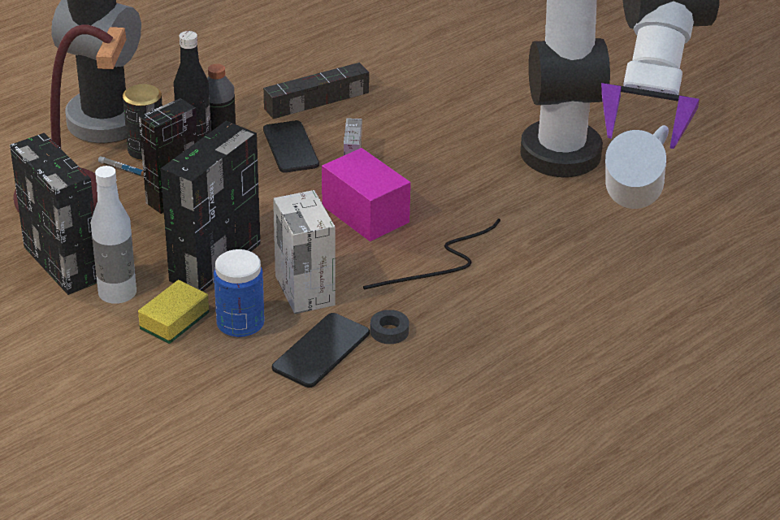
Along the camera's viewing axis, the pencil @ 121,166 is 2.98m out.
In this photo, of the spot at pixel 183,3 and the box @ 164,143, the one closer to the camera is the box @ 164,143.
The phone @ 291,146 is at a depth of 3.04m.
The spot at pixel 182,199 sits 2.62m from the camera.
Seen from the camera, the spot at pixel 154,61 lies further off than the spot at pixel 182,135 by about 0.44m.
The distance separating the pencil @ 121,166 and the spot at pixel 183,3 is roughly 0.59m.
